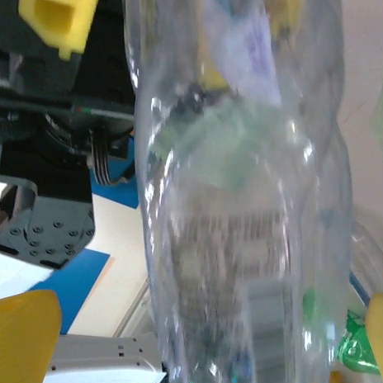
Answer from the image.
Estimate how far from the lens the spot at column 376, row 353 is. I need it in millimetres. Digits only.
87
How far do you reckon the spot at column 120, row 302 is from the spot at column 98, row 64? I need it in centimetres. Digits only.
77.6
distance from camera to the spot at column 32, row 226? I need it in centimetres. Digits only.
22.3
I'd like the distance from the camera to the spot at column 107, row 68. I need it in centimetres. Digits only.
13.5
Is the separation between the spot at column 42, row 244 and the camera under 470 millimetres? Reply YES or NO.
YES
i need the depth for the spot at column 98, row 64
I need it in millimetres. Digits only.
134
